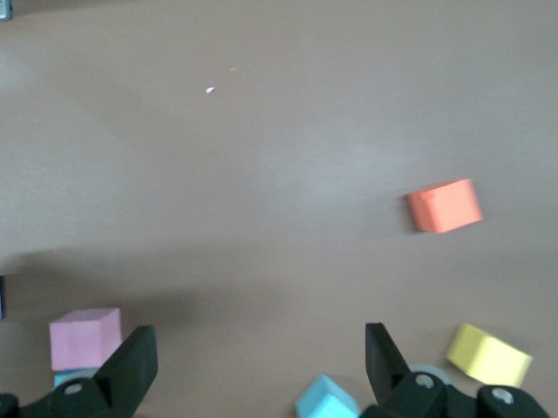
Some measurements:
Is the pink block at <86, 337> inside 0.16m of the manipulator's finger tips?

No.

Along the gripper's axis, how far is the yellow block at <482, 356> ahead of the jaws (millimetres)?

288mm.

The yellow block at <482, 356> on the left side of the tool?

No.

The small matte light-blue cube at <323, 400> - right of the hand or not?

Yes.

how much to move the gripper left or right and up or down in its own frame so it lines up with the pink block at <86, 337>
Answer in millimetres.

Left: 238mm / down: 147mm.

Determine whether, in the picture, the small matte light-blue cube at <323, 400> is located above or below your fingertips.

Below.

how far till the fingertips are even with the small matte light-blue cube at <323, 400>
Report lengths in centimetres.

27.7cm.

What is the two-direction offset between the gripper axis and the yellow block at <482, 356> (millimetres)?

Right: 278mm / down: 186mm.

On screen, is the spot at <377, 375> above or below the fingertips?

Below.

